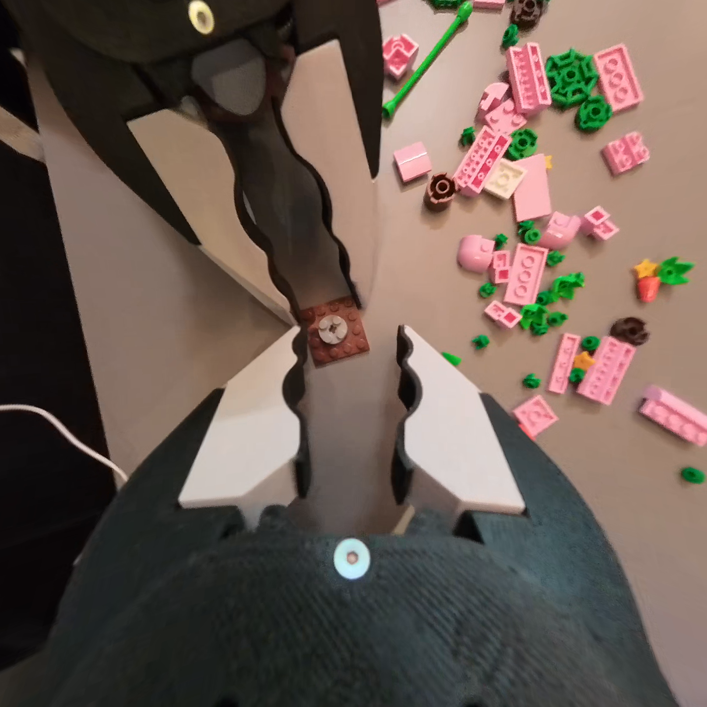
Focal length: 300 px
Q1. Need depth of pixel x=378, y=429 from the camera.
A1. Somewhere near 169 mm.

Q2. Camera distance of pixel x=568, y=13?
A2. Pixel x=568, y=13 sits about 160 mm away.

Q3. Report the point-to-point distance between pixel x=345, y=423 and pixel x=292, y=355.
A3. Looks like 76 mm.

